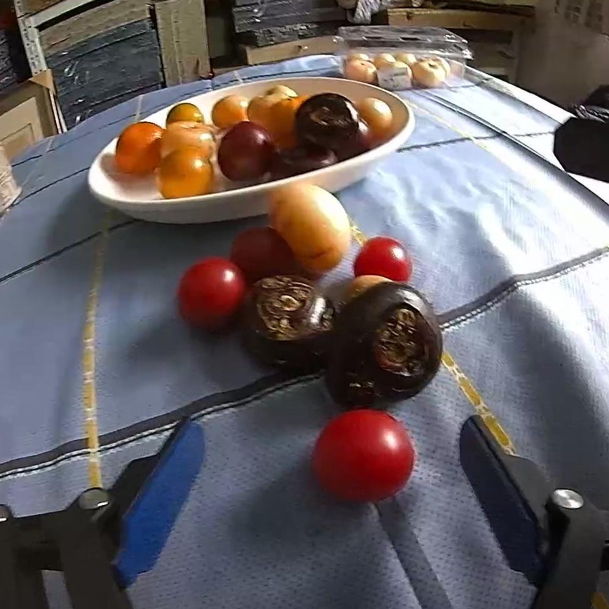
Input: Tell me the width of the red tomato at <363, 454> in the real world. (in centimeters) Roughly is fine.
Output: 3 centimeters
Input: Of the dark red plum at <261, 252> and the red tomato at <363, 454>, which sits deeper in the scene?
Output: The dark red plum
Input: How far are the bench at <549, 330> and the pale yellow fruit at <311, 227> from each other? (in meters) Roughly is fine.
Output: 0.12 meters
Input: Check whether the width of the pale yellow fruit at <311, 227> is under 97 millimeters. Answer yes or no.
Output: Yes
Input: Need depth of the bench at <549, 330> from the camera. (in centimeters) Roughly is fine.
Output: 16 centimeters
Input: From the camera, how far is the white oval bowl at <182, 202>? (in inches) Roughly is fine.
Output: 7 inches
